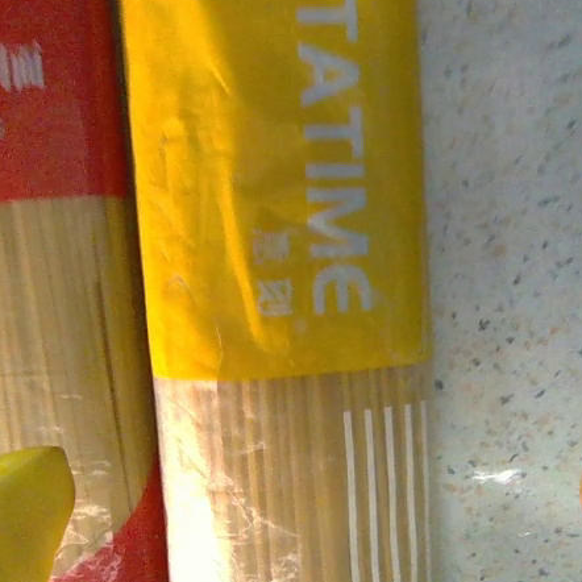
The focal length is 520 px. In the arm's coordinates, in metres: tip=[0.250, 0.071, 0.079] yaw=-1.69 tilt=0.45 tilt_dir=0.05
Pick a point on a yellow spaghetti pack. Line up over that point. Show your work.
Yellow spaghetti pack: pixel (273, 67)
Spot straight below the gripper: (339, 407)
Offset right in the picture ≈ -0.015 m
Offset up in the picture ≈ 0.089 m
Picture right, in the arm's axes = (cos(yaw), sin(yaw)) = (cos(-1.69), sin(-1.69)) = (-0.119, -0.993)
Picture up, in the arm's axes = (-sin(yaw), cos(yaw)) = (0.993, -0.119)
Move = offset right × picture right + offset up × picture up = -0.015 × (-0.119, -0.993) + 0.089 × (0.993, -0.119) = (0.090, 0.004) m
Goal = tip + move = (0.250, 0.071) + (0.090, 0.004) = (0.340, 0.075) m
Length of the move = √(0.090² + 0.004²) = 0.090 m
Lined up already (within 0.02 m)? 0.090 ≥ 0.02, so no
